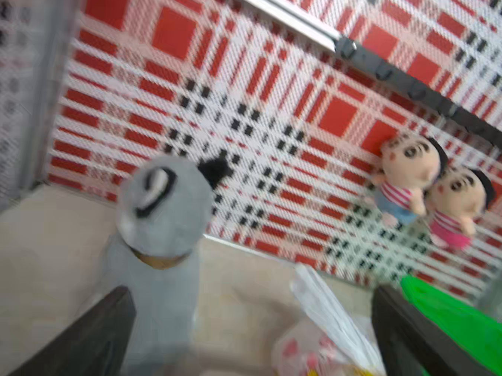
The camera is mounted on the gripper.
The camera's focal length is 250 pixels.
Alignment to the bag located at (327, 350), two components please: lateral and vertical. Measure in inches. Answer in a sentence.
For a straight-on approach to the bag located at (327, 350), shift the end effector 3.4 inches right and 8.6 inches down.
What is the depth value of the grey plush toy in inches? Answer in a sentence.
From the viewpoint of this photo, the grey plush toy is 10.9 inches away.
What depth would a depth sensor at the camera report for the bag located at (327, 350) in inches? Answer in a sentence.
Relative to the camera, the bag located at (327, 350) sits at a depth of 11.0 inches.
is the grey plush toy left of the jaws
Answer yes or no.
Yes
